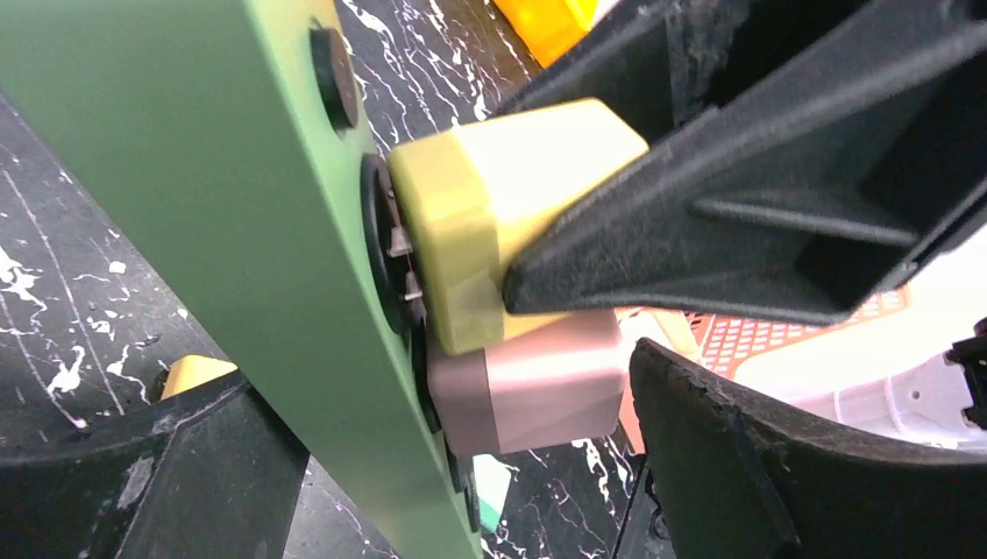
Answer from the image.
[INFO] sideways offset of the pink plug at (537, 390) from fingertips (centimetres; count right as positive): 1.3
